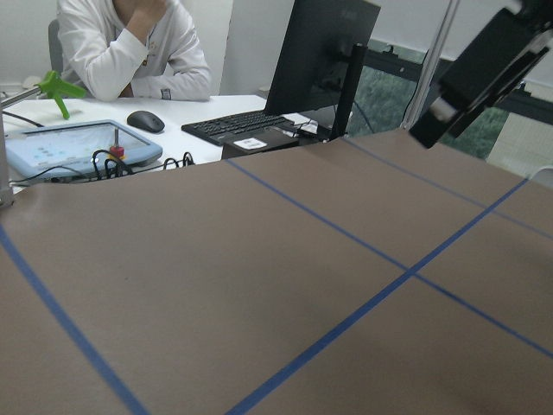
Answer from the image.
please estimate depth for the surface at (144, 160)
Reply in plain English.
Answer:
The camera sees the surface at (144, 160) at a depth of 74.0 centimetres.
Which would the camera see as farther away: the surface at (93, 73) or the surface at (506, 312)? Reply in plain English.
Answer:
Of the surface at (93, 73) and the surface at (506, 312), the camera is farther from the surface at (93, 73).
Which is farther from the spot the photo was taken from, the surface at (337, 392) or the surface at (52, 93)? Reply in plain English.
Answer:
In terms of distance to the camera, between the surface at (337, 392) and the surface at (52, 93) the larger belongs to the surface at (52, 93).
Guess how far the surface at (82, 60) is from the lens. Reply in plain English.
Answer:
Along the camera's viewing axis, the surface at (82, 60) is 98.0 centimetres out.
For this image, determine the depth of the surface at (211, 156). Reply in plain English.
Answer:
The range from the camera to the surface at (211, 156) is 84.6 centimetres.
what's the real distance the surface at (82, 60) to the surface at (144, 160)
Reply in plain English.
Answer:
Measured in 3D, the distance from the surface at (82, 60) to the surface at (144, 160) is 43.3 centimetres.
